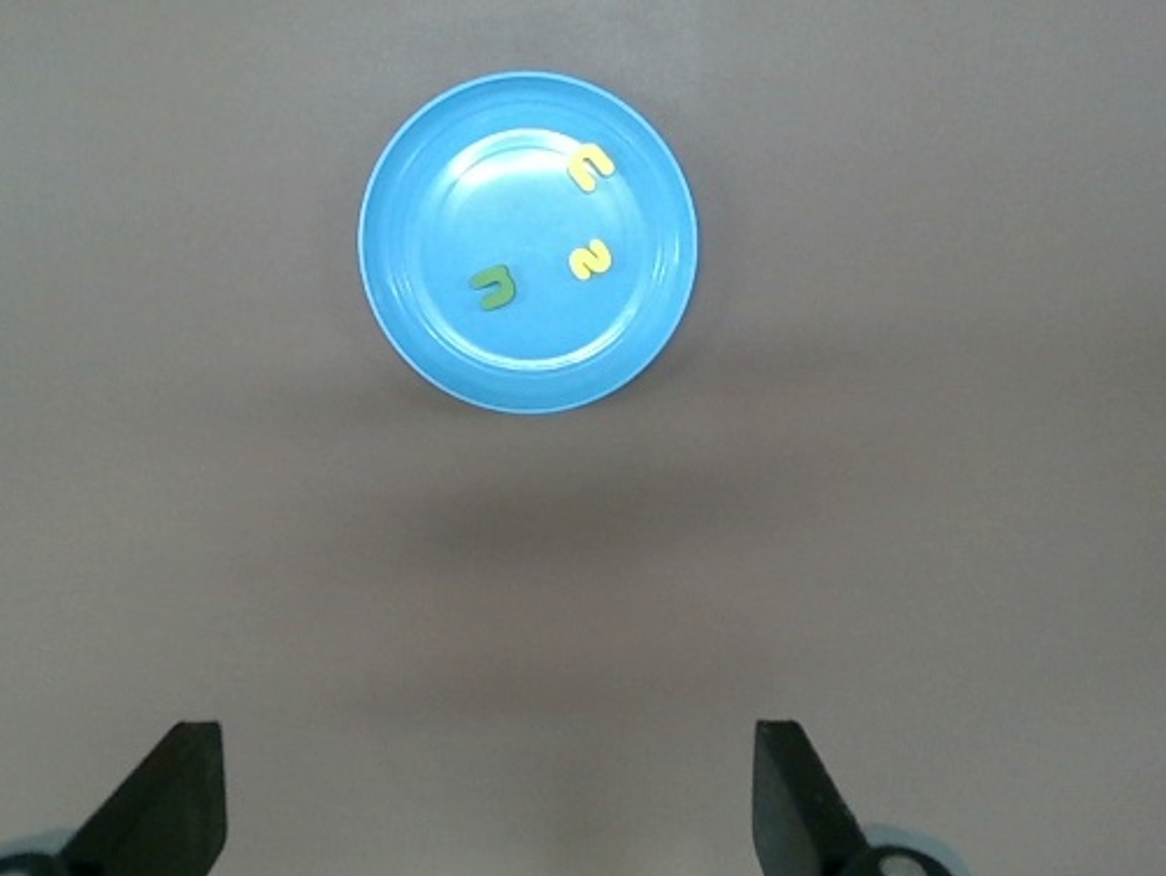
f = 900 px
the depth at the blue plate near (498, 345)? 55.2 cm.
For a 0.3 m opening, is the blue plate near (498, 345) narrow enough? Yes.
